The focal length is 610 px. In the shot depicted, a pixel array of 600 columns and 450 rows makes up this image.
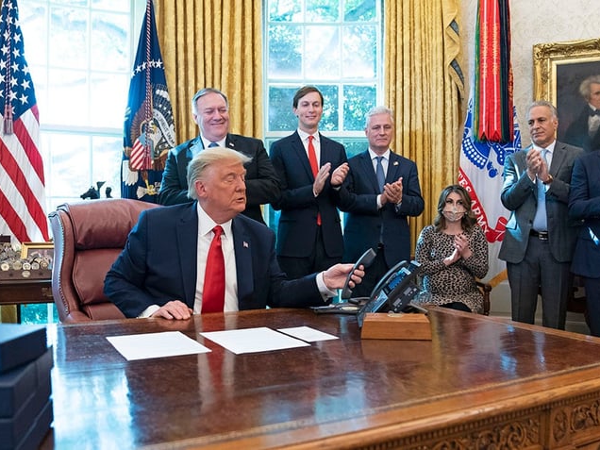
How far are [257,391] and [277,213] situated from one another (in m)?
4.01

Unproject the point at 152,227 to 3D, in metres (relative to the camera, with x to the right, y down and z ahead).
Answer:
(-0.60, 0.01, 2.42)

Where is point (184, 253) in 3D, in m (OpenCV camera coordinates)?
(-0.46, 0.11, 2.39)

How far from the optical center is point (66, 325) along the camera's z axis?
1978 mm

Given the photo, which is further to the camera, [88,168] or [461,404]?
[88,168]

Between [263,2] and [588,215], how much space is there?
10.9 ft

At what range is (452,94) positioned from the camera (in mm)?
5673

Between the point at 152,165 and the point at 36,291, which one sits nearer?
the point at 36,291

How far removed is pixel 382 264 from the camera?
414 centimetres

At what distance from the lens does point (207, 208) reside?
8.27 ft

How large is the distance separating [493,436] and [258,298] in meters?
1.33

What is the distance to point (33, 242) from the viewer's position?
4065mm

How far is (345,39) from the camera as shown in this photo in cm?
579

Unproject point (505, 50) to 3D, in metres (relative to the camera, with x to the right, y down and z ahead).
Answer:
(1.79, -1.53, 5.38)

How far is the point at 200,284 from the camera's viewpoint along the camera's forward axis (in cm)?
240

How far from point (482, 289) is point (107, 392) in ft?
12.5

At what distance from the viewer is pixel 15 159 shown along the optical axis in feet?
14.3

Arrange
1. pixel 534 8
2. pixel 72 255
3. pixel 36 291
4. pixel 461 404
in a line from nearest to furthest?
pixel 461 404 < pixel 72 255 < pixel 36 291 < pixel 534 8

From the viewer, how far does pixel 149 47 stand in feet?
15.6

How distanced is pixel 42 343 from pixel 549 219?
371cm

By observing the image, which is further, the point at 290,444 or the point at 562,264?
the point at 562,264

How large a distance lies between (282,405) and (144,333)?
2.62 ft

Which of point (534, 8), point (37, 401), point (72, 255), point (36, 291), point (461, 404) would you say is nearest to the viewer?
point (37, 401)
